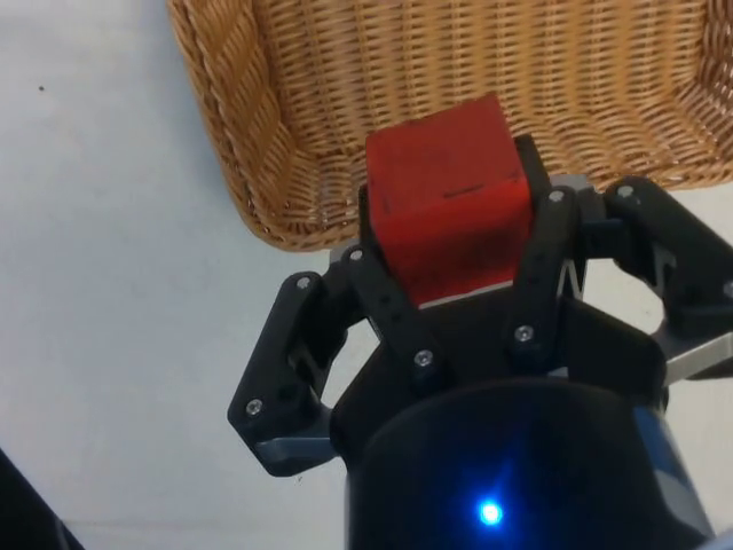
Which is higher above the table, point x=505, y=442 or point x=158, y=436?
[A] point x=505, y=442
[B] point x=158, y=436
A
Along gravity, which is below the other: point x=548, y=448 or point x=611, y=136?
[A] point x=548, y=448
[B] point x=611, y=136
B
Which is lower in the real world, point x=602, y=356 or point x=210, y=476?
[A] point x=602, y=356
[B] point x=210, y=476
B
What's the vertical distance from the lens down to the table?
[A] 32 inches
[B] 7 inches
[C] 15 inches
C
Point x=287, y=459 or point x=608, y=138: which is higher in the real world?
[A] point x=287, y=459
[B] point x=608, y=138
A
